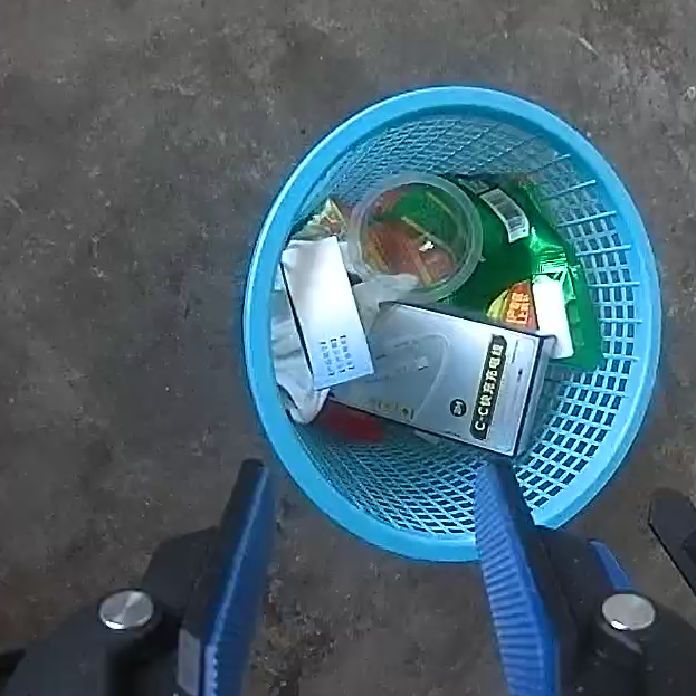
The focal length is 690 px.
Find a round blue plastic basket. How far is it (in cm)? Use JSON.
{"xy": [603, 401], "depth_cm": 41.5}
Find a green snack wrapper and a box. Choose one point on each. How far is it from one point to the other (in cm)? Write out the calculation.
Green snack wrapper: at (523, 249), depth ~ 42.8 cm
Box: at (449, 375), depth ~ 43.1 cm
Offset across the image ~ 9.3 cm
Depth offset = 43.1 - 42.8 = 0.3 cm
Straight-line distance = sqrt(offset across the image**2 + depth offset**2) = sqrt(9.3**2 + 0.3**2) = 9.3 cm
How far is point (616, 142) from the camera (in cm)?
64.5
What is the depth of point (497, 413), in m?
0.417
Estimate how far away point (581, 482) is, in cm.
38.2
